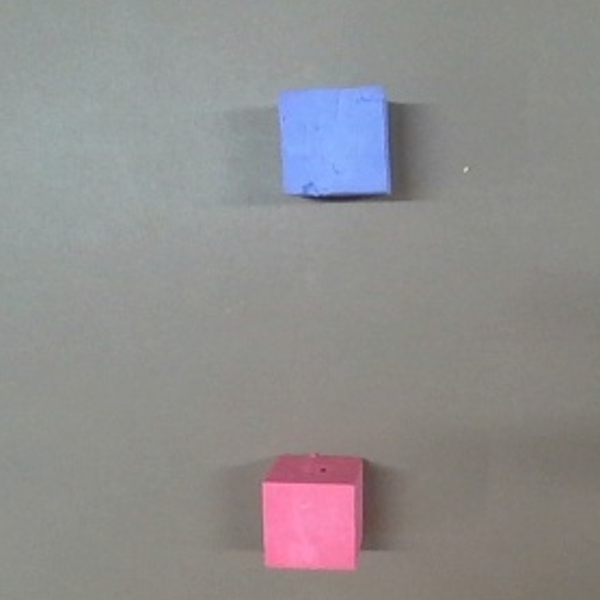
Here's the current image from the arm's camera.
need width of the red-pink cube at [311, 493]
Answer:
63 mm
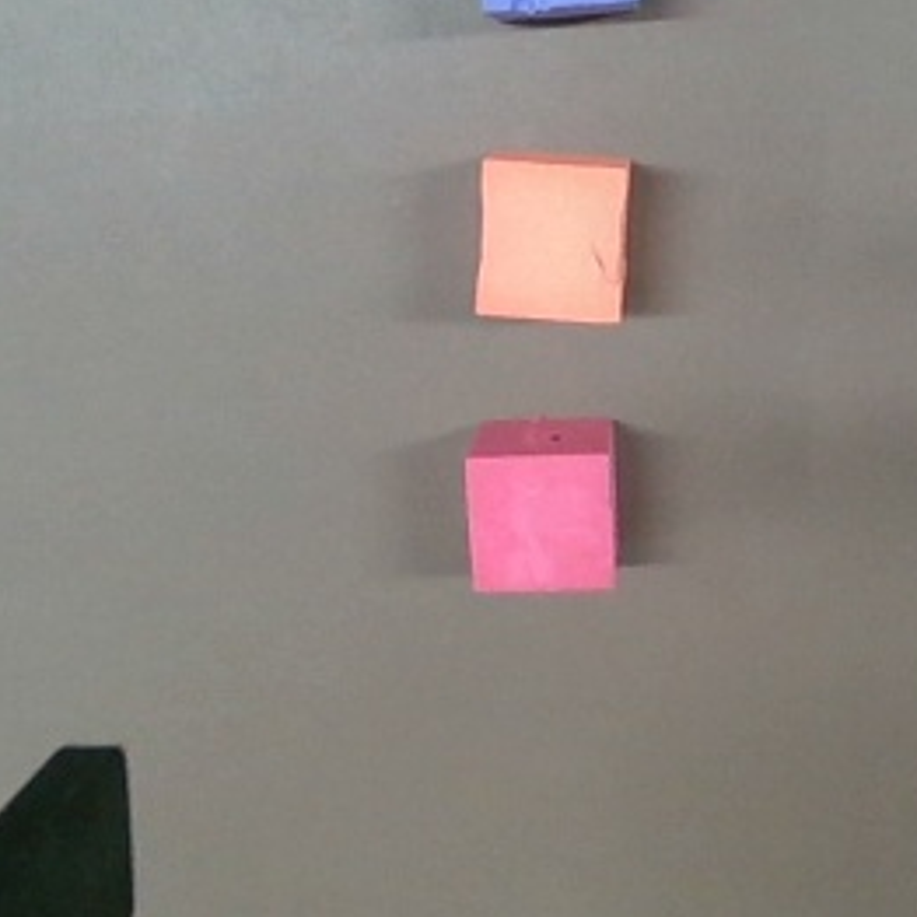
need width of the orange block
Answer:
57 mm
